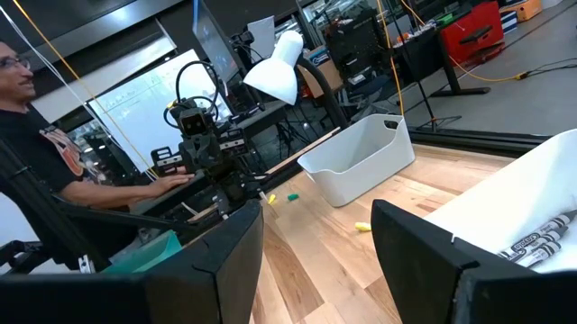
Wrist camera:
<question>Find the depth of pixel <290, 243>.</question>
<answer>It's about 48.8 cm away.</answer>
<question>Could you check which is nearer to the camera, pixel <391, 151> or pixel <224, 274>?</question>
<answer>It's pixel <224, 274>.</answer>
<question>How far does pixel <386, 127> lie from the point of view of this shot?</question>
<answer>Depth: 59.2 cm.</answer>
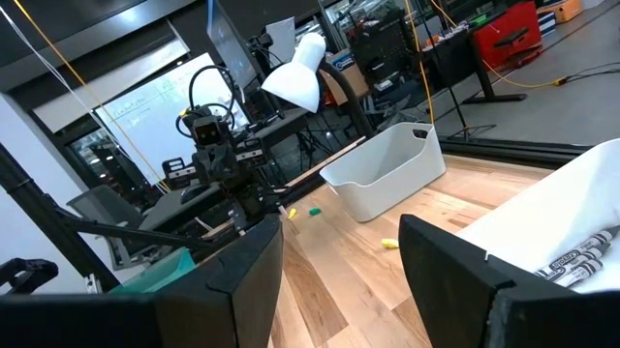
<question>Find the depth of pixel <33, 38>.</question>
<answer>It's about 292.9 cm away.</answer>
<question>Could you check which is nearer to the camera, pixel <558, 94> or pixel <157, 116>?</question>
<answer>It's pixel <558, 94>.</answer>
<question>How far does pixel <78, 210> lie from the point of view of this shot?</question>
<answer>Depth: 249.8 cm.</answer>
